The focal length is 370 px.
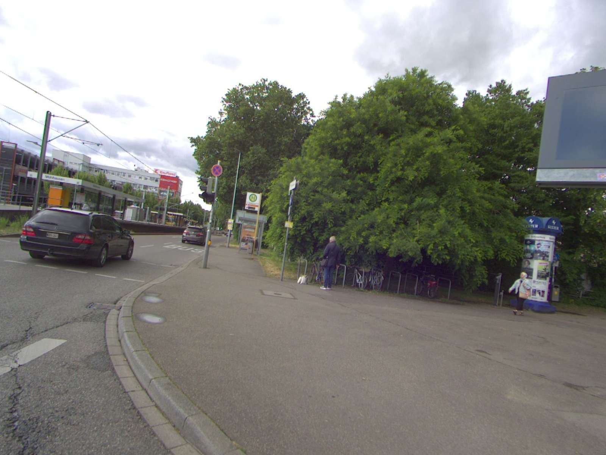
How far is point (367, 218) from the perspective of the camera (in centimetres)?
1509

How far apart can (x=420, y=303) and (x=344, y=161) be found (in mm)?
7735

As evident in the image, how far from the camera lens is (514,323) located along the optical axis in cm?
1101

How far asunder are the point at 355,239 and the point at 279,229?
3153 millimetres

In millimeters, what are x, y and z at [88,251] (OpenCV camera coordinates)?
(-5532, 588, 9653)

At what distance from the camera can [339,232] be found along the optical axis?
48.9 ft

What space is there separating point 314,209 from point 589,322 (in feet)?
38.7

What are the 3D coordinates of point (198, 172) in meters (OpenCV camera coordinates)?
(-14.15, -7.10, 50.81)

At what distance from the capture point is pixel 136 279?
31.7ft

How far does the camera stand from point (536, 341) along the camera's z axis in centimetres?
872

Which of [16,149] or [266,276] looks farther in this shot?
[16,149]

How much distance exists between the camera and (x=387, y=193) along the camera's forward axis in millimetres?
15549

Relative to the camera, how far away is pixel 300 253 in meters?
15.5

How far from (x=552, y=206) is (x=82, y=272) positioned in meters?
23.2

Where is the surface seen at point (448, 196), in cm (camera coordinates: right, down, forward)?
(591, -119, 1520)

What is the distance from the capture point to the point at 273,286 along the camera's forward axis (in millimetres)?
11552

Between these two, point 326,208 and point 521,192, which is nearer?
point 326,208

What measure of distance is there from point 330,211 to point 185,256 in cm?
783

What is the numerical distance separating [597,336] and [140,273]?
1355 centimetres

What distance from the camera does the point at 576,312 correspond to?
18.9 metres

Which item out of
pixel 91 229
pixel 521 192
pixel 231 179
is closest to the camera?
pixel 91 229

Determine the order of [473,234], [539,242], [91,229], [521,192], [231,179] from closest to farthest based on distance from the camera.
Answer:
[91,229] → [473,234] → [539,242] → [521,192] → [231,179]

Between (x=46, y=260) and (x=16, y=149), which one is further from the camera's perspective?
(x=16, y=149)
